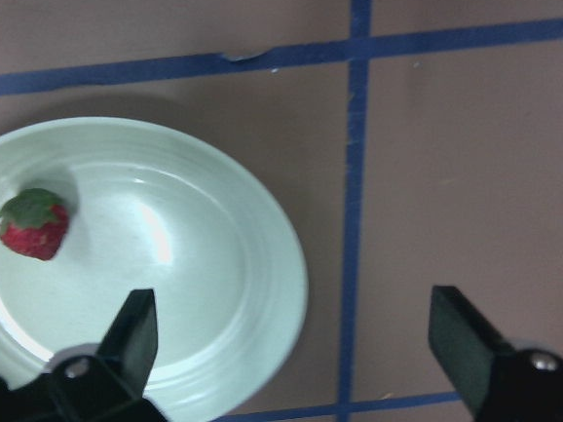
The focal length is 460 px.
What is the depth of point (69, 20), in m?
0.197
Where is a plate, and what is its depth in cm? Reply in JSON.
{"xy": [171, 219], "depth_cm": 23.6}
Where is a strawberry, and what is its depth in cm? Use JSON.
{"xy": [35, 219], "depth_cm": 20.7}
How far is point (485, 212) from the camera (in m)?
0.254
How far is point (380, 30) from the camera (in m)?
0.208
